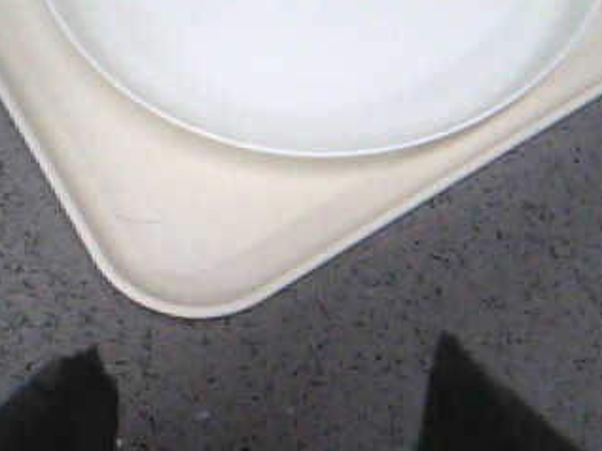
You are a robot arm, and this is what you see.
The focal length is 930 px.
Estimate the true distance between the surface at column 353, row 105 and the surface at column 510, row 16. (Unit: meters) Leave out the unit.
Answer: 0.059
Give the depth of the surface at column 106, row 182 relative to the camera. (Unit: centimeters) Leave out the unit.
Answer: 27.7
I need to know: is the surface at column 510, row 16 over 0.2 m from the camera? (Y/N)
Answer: Y
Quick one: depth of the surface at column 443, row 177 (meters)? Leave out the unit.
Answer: 0.279
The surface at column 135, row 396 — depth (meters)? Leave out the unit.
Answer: 0.256
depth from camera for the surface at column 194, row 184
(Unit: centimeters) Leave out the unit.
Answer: 27.7
